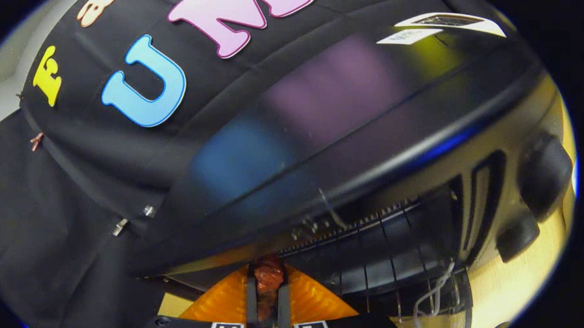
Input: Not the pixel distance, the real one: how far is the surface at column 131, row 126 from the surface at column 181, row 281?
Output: 69.4 cm
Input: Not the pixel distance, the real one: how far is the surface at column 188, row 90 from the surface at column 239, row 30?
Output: 26.0 cm
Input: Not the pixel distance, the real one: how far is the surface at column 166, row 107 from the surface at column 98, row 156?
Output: 43.4 cm
